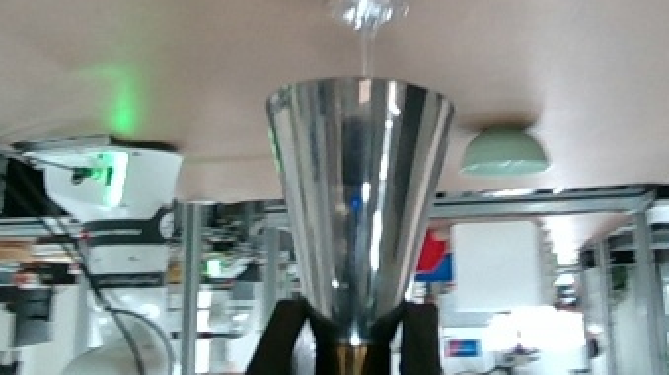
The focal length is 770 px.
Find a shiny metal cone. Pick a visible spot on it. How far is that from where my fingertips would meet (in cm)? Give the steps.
Where the fingertips would meet: at (353, 374), depth ≈ 16.4 cm
Shiny metal cone: at (362, 141), depth ≈ 13.8 cm
Forward = object depth - fingertip depth = 13.8 - 16.4 = -2.6 cm
Right of the fingertips ≈ 0.3 cm
Down from the fingertips ≈ -5.2 cm
Distance = √(forward² + right² + down²) = √((-2.6)² + 0.3² + (-5.2)²) = 5.8 cm
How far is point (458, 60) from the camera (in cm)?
78.7
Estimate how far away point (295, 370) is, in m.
0.139
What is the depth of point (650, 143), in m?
1.283
